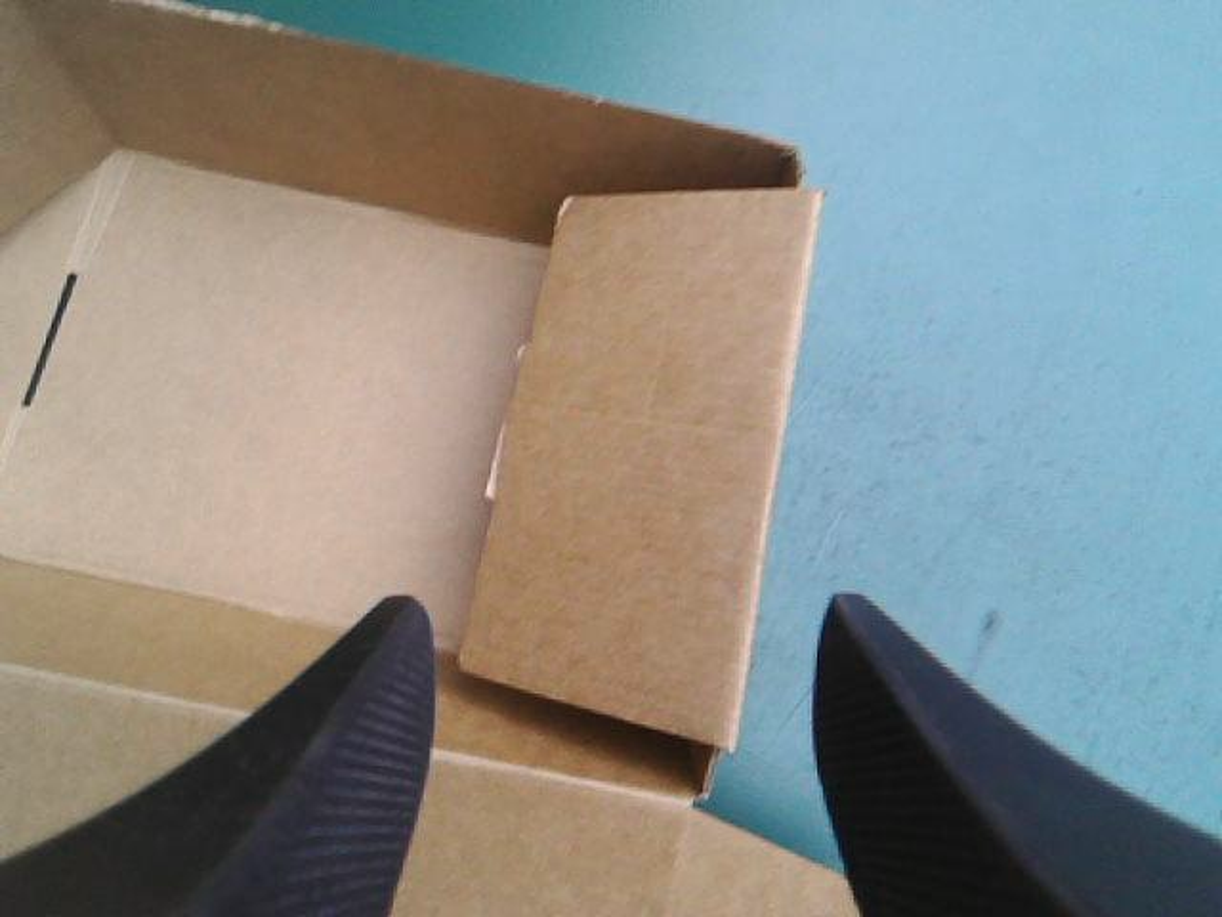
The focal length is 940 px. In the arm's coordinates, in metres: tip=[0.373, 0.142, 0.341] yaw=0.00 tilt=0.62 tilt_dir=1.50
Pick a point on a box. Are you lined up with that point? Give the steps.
Box: pixel (222, 310)
Spot straight below the gripper: (573, 664)
Offset right in the image ≈ -0.146 m
Offset up in the image ≈ 0.136 m
Image right, in the arm's axes = (cos(yaw), sin(yaw)) = (cos(0.00), sin(0.00)) = (1.000, 0.000)
Image up, in the arm's axes = (-sin(yaw), cos(yaw)) = (0.000, 1.000)
Move = offset right * image right + offset up * image up = -0.146 * (1.000, 0.000) + 0.136 * (0.000, 1.000) = (-0.146, 0.136) m
New position = tip + move = (0.373, 0.142) + (-0.146, 0.136) = (0.227, 0.278) m
Distance to move = sqrt((-0.146)^2 + 0.136^2) = 0.200 m
Lined up (within 0.02 m)? 0.200 >= 0.02, so no
